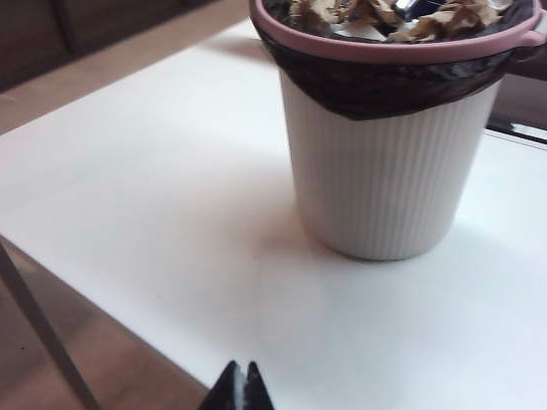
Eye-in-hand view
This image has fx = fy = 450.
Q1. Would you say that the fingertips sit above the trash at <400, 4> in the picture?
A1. no

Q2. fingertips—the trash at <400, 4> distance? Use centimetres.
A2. 38.3 centimetres

